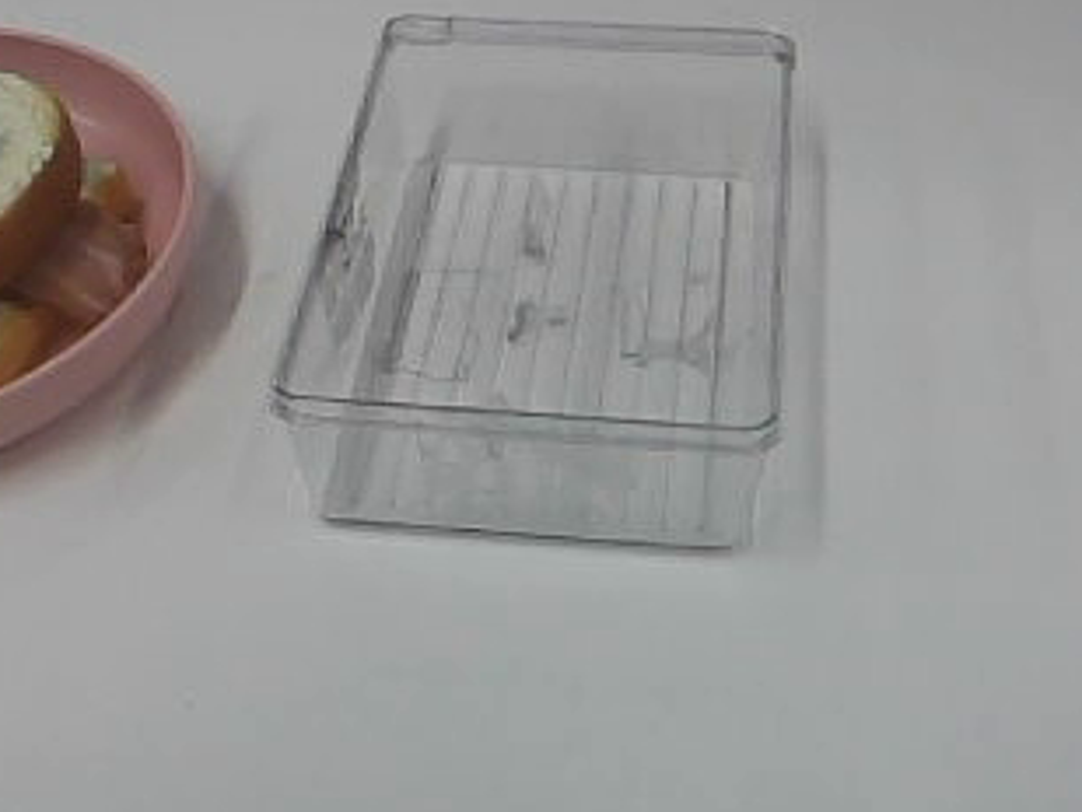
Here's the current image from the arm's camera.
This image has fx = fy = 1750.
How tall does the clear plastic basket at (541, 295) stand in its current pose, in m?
Its top is 0.043 metres up.
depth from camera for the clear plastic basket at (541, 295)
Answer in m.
Somewhere near 0.551 metres.
